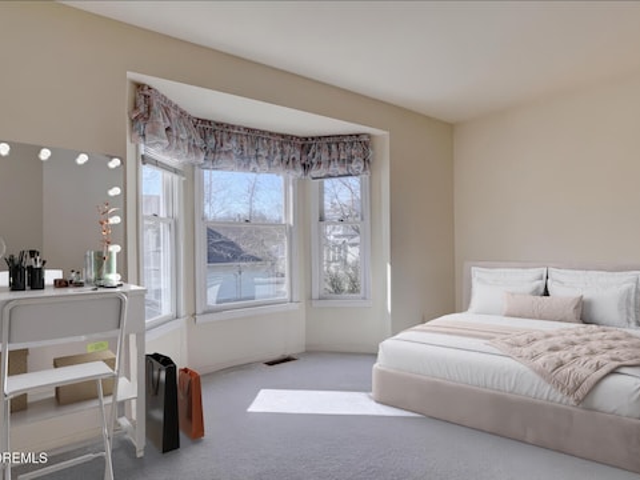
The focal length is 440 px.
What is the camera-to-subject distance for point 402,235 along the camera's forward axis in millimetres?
4456

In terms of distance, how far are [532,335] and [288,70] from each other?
273 cm

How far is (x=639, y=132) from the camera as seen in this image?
3592 millimetres

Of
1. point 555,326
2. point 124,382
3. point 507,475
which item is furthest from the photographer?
point 555,326

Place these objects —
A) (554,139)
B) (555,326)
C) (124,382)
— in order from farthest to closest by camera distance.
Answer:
1. (554,139)
2. (555,326)
3. (124,382)

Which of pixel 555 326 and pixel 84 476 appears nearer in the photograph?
pixel 84 476

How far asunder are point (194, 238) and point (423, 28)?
2.56m

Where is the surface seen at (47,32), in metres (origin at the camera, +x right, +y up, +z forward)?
(-1.54, 1.18, 2.68)

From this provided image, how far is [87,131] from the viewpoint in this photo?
2810mm

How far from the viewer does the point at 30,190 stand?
8.64ft

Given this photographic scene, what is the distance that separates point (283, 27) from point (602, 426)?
2.95 meters

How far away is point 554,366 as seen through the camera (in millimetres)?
2372

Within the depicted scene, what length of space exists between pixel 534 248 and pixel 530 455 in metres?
2.55

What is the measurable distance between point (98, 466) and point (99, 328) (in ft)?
2.75

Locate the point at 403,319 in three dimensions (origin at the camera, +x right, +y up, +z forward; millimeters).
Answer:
(856, -808, 4462)

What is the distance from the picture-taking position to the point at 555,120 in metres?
4.13

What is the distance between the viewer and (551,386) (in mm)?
2318

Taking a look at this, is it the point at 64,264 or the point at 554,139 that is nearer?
the point at 64,264

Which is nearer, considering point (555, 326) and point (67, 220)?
point (67, 220)

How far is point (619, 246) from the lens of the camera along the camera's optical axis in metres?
3.74

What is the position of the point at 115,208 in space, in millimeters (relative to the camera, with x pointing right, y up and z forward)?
(-1258, 195, 2889)

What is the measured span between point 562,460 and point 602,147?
2893 mm

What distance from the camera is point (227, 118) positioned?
3975 mm
